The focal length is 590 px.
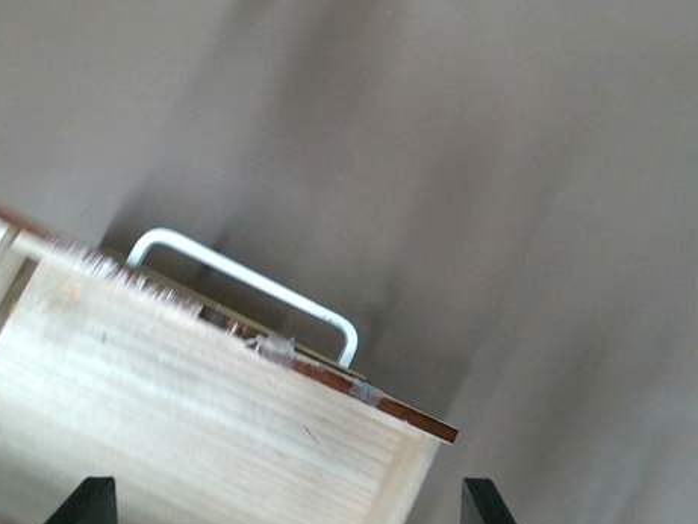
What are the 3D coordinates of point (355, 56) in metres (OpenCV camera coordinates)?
(0.005, -0.196, 0.563)

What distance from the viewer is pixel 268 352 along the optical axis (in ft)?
1.214

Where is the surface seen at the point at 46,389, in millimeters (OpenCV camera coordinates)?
(-214, 90, 403)

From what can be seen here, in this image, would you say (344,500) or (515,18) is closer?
(344,500)

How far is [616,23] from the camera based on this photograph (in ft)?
1.975

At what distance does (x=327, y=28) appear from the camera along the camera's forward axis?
1.836 ft

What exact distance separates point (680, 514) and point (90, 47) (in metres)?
0.737

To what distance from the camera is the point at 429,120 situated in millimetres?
573

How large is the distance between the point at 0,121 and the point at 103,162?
97 millimetres

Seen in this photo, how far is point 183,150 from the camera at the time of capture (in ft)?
1.764

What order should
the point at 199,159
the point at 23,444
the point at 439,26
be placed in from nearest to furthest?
1. the point at 23,444
2. the point at 199,159
3. the point at 439,26

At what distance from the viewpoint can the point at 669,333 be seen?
60.6 centimetres

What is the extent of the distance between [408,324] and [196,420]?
0.228 meters

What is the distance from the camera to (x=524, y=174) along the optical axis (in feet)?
1.922

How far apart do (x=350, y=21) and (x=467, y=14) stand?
0.116 m

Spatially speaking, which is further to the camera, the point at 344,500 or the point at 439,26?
the point at 439,26

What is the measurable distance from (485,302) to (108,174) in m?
0.375

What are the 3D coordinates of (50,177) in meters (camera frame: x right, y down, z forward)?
(-0.270, -0.076, 0.520)

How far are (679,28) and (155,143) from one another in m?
0.537

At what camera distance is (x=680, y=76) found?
0.612 metres

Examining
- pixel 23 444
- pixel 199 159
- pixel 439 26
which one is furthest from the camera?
pixel 439 26

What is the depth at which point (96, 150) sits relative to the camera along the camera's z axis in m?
0.526

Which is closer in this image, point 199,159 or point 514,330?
point 199,159
